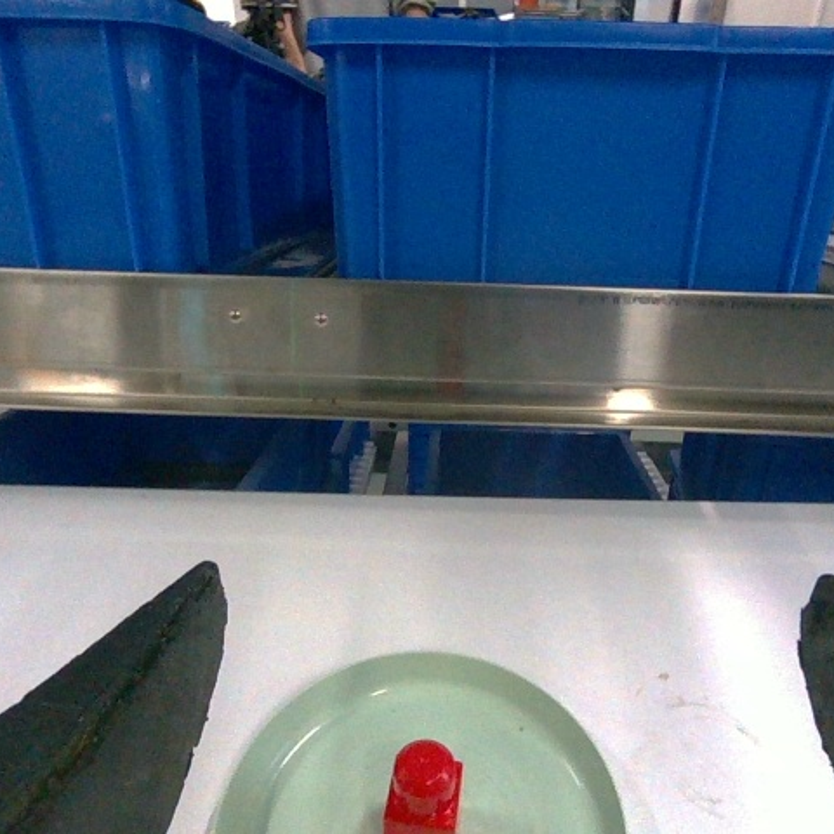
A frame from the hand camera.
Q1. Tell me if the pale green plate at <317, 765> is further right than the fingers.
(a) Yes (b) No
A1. b

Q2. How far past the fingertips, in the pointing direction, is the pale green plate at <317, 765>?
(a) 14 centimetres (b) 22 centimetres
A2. a

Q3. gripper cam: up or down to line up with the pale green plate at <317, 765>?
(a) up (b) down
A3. b

